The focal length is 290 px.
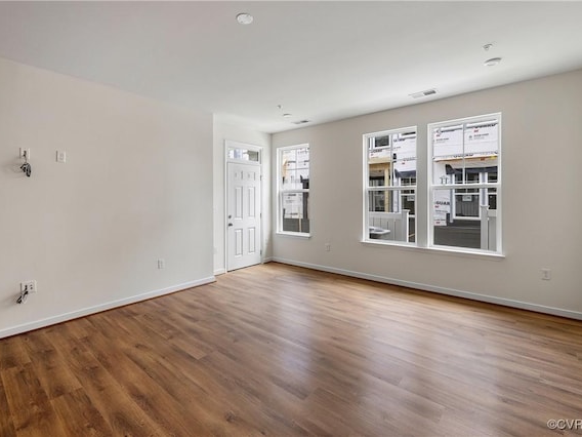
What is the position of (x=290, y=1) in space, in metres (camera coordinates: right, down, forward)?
(-0.01, -1.49, 2.01)

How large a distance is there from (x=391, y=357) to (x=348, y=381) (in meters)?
0.53

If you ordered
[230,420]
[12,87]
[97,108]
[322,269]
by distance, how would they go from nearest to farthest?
[230,420] → [12,87] → [97,108] → [322,269]

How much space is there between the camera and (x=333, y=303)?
3.74m

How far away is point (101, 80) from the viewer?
329 centimetres

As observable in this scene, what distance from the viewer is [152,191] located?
12.9 feet

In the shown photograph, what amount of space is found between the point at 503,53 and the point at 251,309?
370 centimetres

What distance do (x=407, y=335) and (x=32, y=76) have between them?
452 centimetres

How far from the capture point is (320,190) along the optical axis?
17.7ft

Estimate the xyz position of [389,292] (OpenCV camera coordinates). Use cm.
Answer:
(139, 105, 416)

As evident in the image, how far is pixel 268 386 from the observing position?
2.07m

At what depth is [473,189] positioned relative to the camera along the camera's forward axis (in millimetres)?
3921

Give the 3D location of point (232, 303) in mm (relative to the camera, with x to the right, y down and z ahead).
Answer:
(-763, 1087, 3749)

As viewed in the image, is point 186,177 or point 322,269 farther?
point 322,269

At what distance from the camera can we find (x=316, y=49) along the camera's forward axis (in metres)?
2.67

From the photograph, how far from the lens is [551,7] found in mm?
2150

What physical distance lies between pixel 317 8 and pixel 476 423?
112 inches

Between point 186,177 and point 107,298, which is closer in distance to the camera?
point 107,298

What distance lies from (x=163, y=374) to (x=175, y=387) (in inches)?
8.2

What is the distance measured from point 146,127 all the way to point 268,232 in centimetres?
314

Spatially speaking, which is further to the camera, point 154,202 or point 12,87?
point 154,202

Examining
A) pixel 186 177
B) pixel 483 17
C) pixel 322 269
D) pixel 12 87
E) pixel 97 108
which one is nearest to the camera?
pixel 483 17

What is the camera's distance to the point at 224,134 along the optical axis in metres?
5.17
